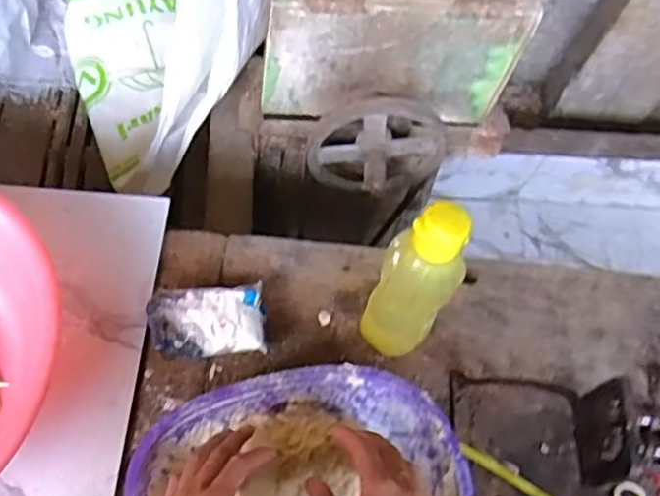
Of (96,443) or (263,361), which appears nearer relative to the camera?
(96,443)

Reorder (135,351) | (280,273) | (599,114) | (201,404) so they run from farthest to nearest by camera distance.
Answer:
1. (599,114)
2. (280,273)
3. (135,351)
4. (201,404)

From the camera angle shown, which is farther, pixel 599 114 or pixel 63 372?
pixel 599 114

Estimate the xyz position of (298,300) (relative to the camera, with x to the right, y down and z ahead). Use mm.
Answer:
(-40, 62, 783)

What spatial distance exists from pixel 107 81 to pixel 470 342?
0.81m

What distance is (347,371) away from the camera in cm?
67.1

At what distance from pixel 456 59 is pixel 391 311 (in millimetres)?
536

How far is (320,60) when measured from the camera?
3.462ft

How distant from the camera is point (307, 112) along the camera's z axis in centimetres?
113.5

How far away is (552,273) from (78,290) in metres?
0.54

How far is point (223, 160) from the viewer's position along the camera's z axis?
1137mm

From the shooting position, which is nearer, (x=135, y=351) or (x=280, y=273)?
(x=135, y=351)

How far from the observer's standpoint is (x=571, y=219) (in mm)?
1967

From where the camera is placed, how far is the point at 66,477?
625 millimetres

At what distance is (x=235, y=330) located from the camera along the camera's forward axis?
71.7 cm

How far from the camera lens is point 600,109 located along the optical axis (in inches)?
81.39

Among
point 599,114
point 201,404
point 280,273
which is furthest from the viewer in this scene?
point 599,114

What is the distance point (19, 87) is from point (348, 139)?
0.75 metres

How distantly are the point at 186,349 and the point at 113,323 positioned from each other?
90 millimetres

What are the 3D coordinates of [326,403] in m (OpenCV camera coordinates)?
(-0.007, 0.159, 0.685)

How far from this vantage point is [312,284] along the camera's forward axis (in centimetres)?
79.6

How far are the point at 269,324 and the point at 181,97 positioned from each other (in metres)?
0.53

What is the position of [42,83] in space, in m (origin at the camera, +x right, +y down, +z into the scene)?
(-0.615, -0.354, 1.390)
